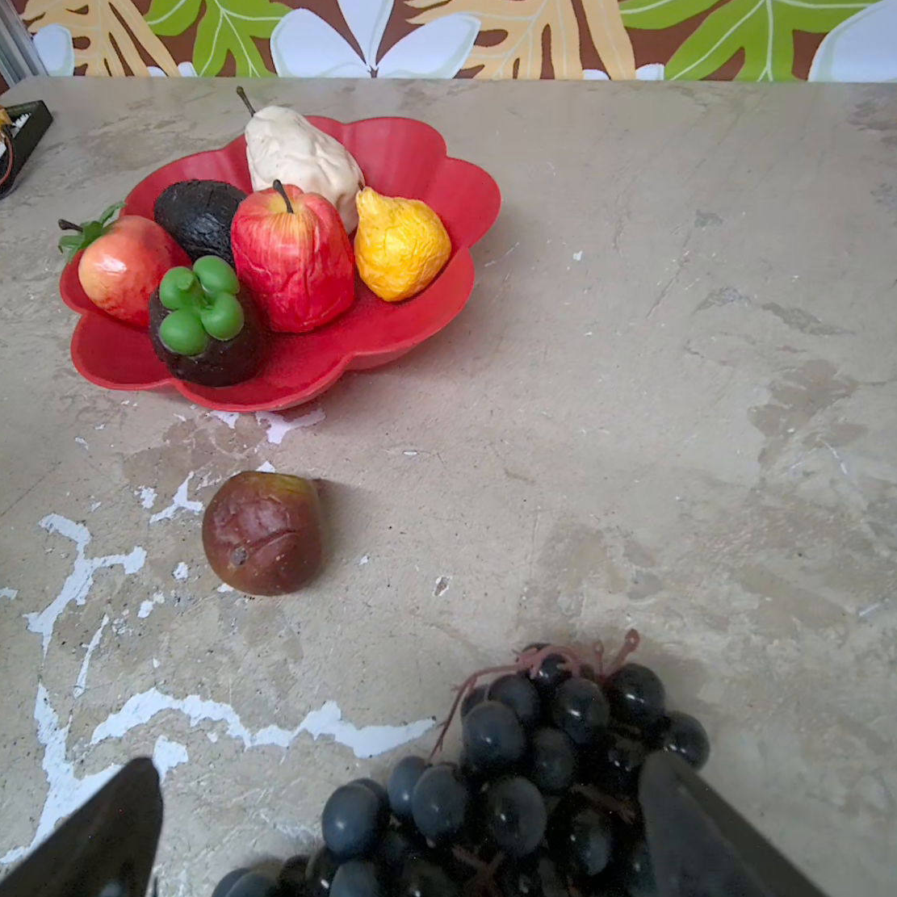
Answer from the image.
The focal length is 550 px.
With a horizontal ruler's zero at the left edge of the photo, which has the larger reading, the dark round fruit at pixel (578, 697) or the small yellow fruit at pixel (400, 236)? the dark round fruit
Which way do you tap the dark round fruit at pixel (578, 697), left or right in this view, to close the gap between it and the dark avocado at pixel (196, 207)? left
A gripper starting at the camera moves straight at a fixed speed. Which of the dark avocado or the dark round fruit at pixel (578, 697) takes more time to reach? the dark avocado
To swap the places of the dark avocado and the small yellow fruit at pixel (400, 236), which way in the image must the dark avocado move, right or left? right
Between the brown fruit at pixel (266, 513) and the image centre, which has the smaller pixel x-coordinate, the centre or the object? the object
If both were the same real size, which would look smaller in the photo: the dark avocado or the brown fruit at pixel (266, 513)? the dark avocado
